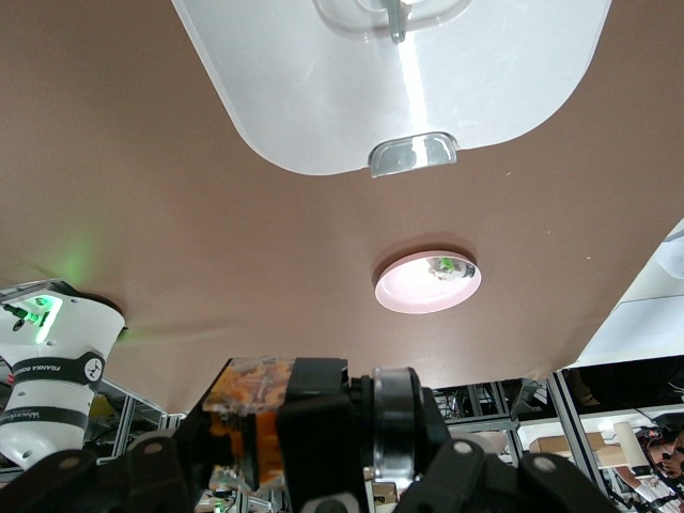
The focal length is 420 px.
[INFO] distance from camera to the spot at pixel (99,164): 478 mm.
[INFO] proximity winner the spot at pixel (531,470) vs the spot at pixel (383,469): The spot at pixel (531,470).
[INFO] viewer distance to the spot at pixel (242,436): 118 mm.
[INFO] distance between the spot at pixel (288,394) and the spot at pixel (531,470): 67 mm.
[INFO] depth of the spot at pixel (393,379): 134 mm.
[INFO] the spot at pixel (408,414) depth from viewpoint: 124 mm.
